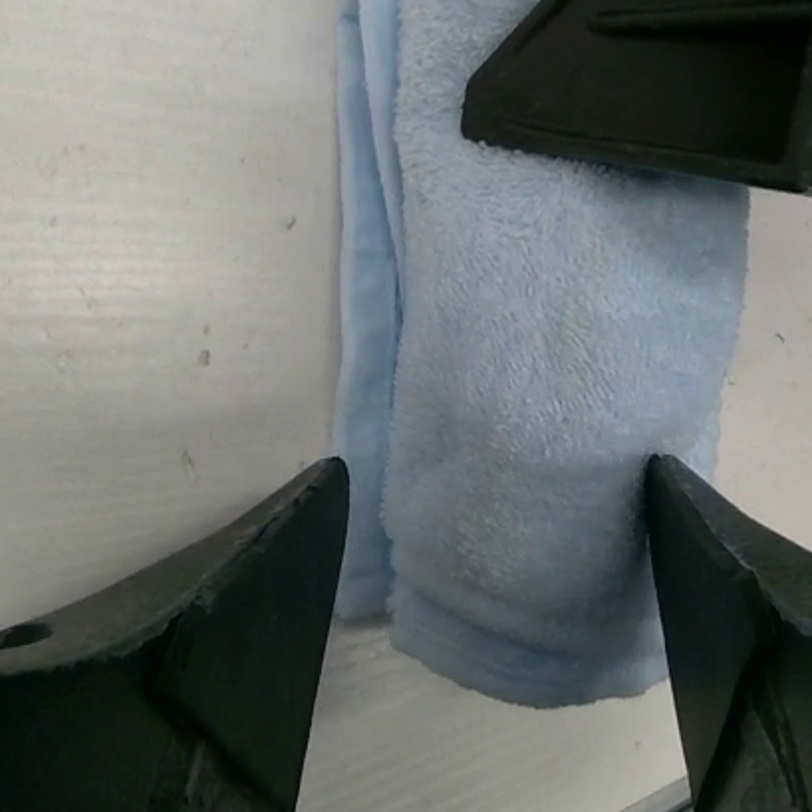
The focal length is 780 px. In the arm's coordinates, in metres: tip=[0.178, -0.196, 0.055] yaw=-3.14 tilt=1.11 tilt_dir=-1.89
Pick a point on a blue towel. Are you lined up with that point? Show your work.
Blue towel: at (566, 294)
Spot straight below the gripper: (466, 478)
Offset right in the picture ≈ 0.012 m
Offset up in the picture ≈ 0.034 m
Picture right, in the arm's axes = (cos(yaw), sin(yaw)) = (cos(-3.14), sin(-3.14)) = (-1.000, -0.002)
Picture up, in the arm's axes = (-sin(yaw), cos(yaw)) = (0.002, -1.000)
Move = offset right × picture right + offset up × picture up = 0.012 × (-1.000, -0.002) + 0.034 × (0.002, -1.000) = (-0.012, -0.034) m
New position = tip + move = (0.178, -0.196) + (-0.012, -0.034) = (0.166, -0.230) m
Distance to move = √((-0.012)² + (-0.034)²) = 0.036 m
Lined up (within 0.02 m)? 0.036 ≥ 0.02, so no
